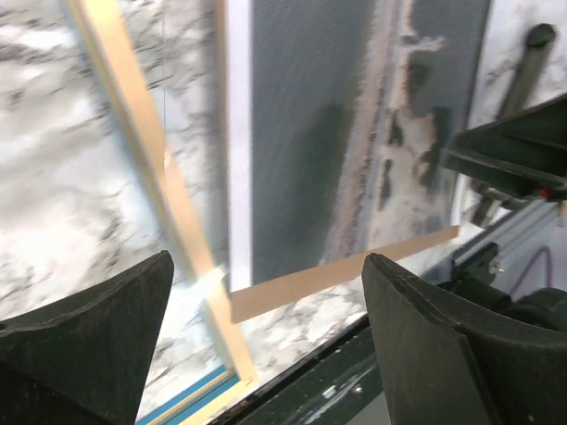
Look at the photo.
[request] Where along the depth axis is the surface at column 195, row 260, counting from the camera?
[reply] Its depth is about 23.8 centimetres.
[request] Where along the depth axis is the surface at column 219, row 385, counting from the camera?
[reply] Its depth is about 29.3 centimetres.
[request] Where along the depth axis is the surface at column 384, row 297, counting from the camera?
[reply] Its depth is about 11.9 centimetres.
